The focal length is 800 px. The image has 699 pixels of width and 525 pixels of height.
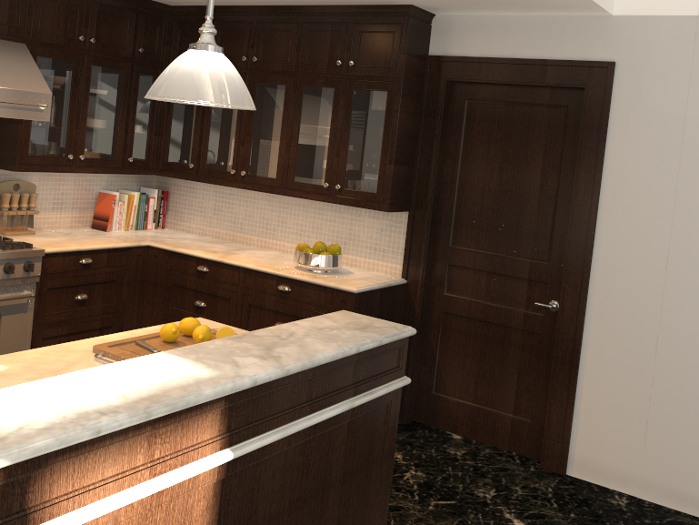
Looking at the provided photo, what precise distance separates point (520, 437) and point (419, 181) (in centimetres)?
164

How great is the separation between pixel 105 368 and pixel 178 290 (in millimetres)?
3352

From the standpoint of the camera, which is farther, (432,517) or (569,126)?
(569,126)

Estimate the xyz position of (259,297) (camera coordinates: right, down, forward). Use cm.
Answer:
(-56, 21, 505)

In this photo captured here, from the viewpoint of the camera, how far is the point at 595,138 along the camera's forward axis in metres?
4.49

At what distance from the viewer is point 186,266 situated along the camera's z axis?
5360 mm

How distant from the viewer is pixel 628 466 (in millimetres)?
4568

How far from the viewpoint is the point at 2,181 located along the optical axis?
5.09 meters

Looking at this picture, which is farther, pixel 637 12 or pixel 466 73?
pixel 466 73

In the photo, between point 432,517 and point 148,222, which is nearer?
point 432,517

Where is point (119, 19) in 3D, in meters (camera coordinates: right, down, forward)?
(-1.58, -1.66, 5.32)

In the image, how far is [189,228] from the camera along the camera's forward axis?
6.13 meters

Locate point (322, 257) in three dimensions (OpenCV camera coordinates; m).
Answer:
(-0.17, -0.04, 4.95)

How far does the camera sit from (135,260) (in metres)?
5.45

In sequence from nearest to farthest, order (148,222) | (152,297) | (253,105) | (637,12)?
1. (253,105)
2. (637,12)
3. (152,297)
4. (148,222)

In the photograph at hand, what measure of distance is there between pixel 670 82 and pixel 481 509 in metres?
2.42

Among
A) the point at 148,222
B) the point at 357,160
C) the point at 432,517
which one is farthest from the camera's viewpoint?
the point at 148,222

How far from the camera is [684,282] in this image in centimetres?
432

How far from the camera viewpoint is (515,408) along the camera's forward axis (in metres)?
4.97

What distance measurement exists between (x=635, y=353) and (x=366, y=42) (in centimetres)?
237

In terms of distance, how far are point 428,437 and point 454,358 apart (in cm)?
50

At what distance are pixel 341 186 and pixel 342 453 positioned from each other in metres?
2.55

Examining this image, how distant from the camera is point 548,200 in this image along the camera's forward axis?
4758mm
